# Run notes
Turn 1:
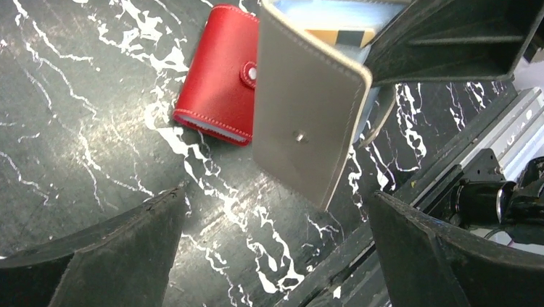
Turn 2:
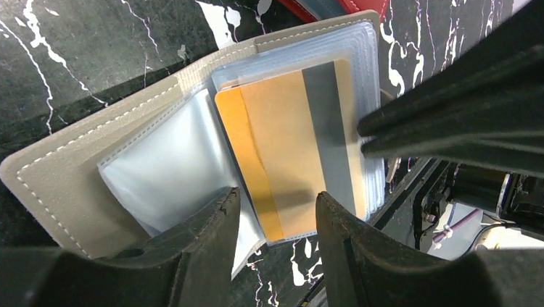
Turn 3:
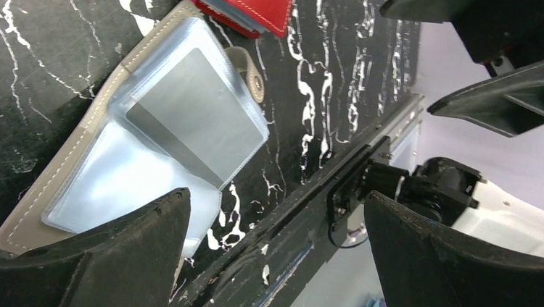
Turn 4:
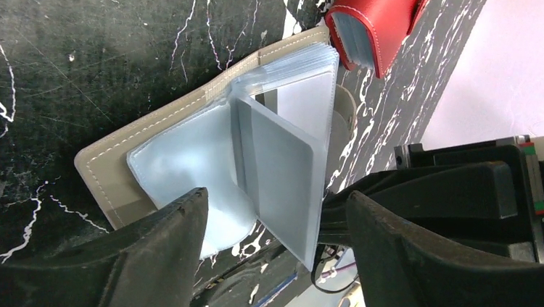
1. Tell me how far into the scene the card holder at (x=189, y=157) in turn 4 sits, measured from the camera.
About 14cm
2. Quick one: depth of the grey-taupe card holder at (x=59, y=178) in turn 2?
About 10cm
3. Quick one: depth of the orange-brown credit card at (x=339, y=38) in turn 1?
About 15cm
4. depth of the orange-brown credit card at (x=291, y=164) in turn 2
About 14cm
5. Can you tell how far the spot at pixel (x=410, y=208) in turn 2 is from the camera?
About 34cm
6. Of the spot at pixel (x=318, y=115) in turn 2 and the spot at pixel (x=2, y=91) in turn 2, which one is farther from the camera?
The spot at pixel (x=318, y=115) in turn 2
